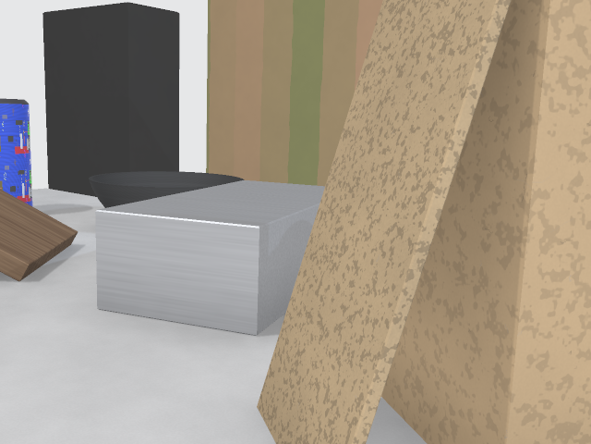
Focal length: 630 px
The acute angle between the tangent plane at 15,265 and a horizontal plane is 90 degrees.
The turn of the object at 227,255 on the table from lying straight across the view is 70 degrees.
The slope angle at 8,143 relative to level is 90 degrees.
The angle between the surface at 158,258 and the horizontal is 90 degrees.
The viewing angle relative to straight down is 80 degrees.
